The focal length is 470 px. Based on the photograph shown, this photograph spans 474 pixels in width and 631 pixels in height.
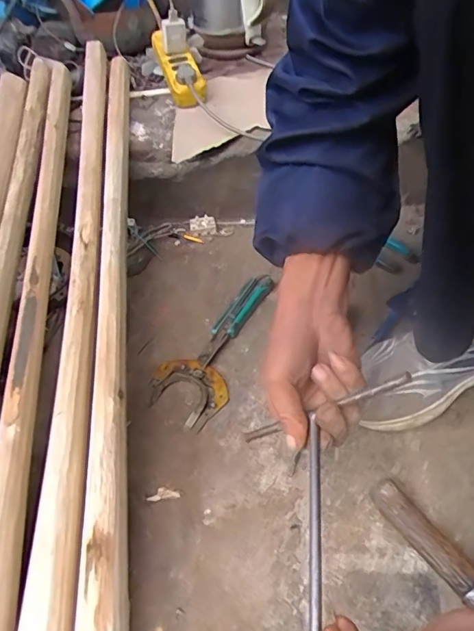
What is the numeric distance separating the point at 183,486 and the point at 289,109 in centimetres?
40.7

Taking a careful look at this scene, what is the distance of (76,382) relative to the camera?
545mm

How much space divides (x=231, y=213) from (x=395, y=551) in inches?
23.42

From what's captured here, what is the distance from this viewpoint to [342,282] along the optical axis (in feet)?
1.417

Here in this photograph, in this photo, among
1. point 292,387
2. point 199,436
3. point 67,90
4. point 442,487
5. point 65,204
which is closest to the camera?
point 292,387

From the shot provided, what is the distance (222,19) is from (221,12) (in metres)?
0.012

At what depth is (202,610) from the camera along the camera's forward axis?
0.449 meters

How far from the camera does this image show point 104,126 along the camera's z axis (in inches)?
30.71

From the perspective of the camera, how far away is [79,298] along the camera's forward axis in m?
0.604

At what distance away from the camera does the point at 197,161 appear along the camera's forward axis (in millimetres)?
786

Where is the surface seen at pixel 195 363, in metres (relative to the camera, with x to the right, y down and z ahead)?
(-0.056, 0.065, 0.638)

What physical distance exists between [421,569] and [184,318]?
0.435 metres

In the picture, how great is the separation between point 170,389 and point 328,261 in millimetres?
292

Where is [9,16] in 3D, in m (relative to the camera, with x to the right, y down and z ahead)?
(-0.435, -0.573, 0.906)

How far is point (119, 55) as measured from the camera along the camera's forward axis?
864mm

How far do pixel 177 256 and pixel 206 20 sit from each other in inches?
19.34

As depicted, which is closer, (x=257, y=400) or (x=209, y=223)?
(x=257, y=400)

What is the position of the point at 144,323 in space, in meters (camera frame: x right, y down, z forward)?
(-0.138, 0.012, 0.705)

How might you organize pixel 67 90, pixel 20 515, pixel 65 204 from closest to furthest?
pixel 20 515 → pixel 65 204 → pixel 67 90

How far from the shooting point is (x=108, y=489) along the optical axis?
0.460m

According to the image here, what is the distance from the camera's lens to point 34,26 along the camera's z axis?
948 mm

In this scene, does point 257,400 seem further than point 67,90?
No
